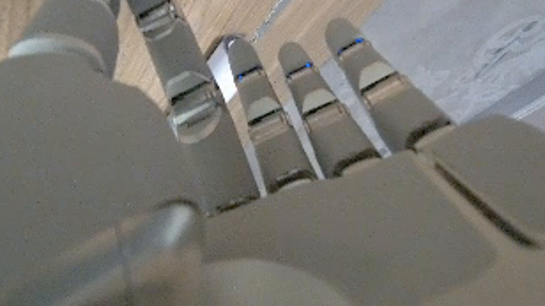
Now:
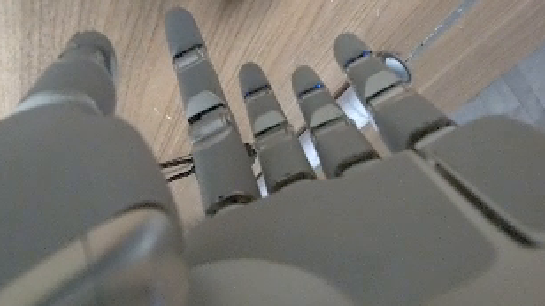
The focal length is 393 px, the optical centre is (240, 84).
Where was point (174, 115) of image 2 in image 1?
out of view
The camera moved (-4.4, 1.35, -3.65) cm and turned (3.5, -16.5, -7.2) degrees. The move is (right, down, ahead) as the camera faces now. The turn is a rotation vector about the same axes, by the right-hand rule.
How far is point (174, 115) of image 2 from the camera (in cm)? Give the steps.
In image 1: out of view, so can't triangulate
Depth by eye ≈ 31.4 cm
